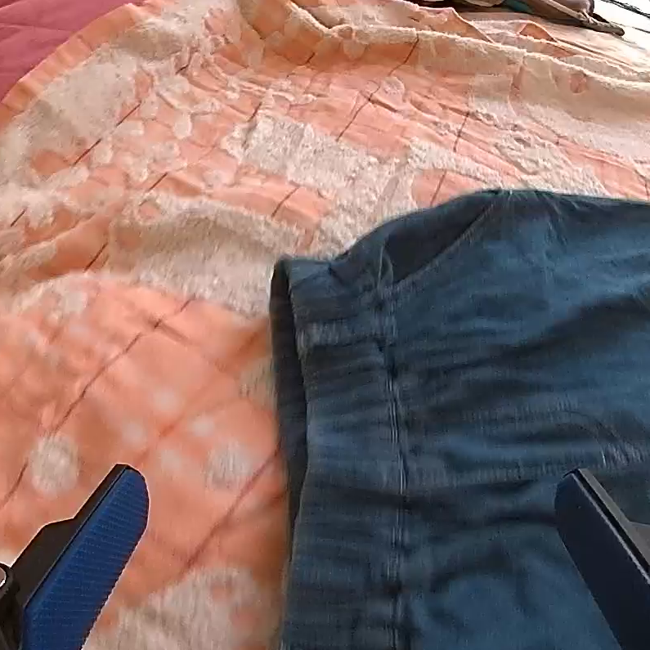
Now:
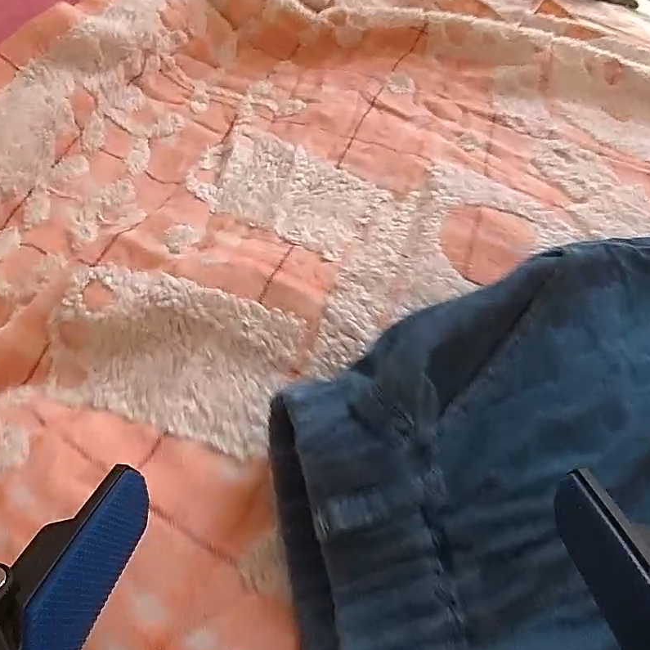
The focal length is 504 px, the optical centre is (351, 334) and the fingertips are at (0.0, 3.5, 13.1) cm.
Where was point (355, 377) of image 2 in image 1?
[336, 261]
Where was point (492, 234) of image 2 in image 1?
[452, 189]
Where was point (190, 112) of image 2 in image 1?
[224, 98]
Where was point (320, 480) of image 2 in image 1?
[304, 312]
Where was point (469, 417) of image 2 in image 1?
[418, 292]
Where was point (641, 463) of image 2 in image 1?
[556, 337]
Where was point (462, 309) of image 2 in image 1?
[415, 217]
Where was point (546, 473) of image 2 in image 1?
[475, 328]
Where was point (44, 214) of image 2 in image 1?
[107, 159]
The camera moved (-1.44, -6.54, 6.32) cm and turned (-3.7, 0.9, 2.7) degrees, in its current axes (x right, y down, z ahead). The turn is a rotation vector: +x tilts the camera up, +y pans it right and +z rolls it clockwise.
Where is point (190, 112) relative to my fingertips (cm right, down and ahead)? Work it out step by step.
Match in image 1: (224, 98)
Lens distortion: too large to triangulate
Depth ≈ 28.2 cm
Right of the camera ≈ -10.1 cm
Down from the camera ≈ -13.9 cm
Offset = (right, down, depth) − fingertips = (-10.1, -13.9, 28.2) − (0.0, 3.5, 13.1) = (-10.1, -17.4, 15.1) cm
Between the fingers? no
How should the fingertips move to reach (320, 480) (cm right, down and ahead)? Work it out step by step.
Match in image 1: (304, 312)
Lens distortion: small
Without the rotation = (304, 312) rotated by (3.7, -0.9, -2.7) degrees = (294, 282)
Disparity in y = 282 − 480 = -198 px
Pixels from centre = 282 − 334 = -52 px
Depth = (focal length × move down − pixels from centre × move ahead) / disparity = (504 × (-6.54) − (-52) × 6.32) / (-198) = (-3296.16 − (-328.64)) / (-198) = -2967.52 / (-198) = 15.0 cm
Right of the camera ≈ -1.0 cm
Down from the camera ≈ 4.5 cm
Offset = (right, down, depth) − fingertips = (-1.0, 4.5, 15.0) − (0.0, 3.5, 13.1) = (-1.0, 1.0, 1.9) cm
Between the fingers? no
